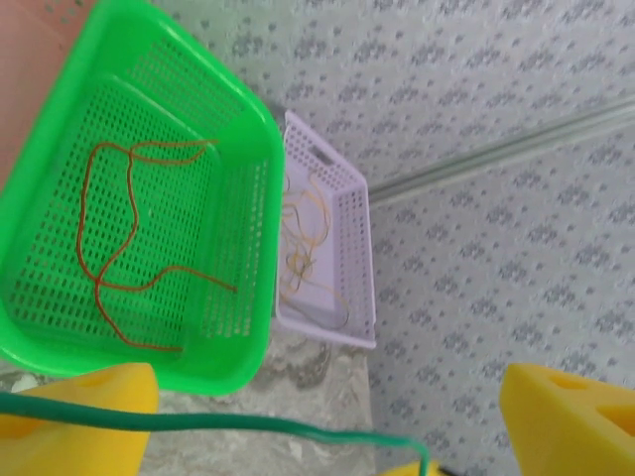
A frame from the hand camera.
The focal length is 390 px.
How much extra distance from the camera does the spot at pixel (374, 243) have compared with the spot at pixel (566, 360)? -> Approximately 27.9 cm.
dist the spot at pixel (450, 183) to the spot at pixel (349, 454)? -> I'd say 57.5 cm.
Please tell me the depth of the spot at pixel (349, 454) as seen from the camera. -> That's 65.5 cm.
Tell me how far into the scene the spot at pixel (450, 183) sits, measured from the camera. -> 85.2 cm.
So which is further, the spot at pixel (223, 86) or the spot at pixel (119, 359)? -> The spot at pixel (223, 86), I'd say.
